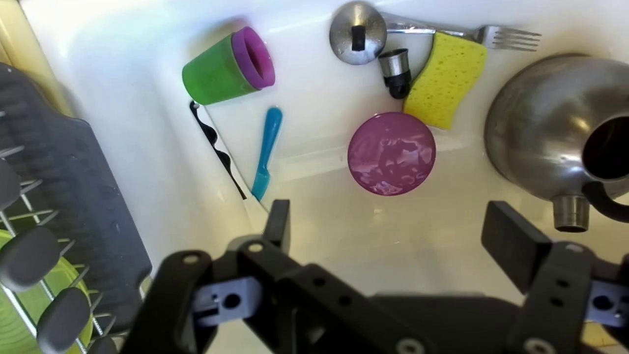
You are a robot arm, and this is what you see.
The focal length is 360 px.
Query: Width across the yellow sponge, please. I need it in centimeters. Reply in plain English.
Result: 6.9 cm or so.
Query: Is it the blue utensil or the green cup that's closer to the camera? Reply in plain English.
Result: Closer: the green cup
Query: Could you tell me how long the green cup is in the real world? I need it in centimeters. Reply in plain English.
Result: 11.8 cm.
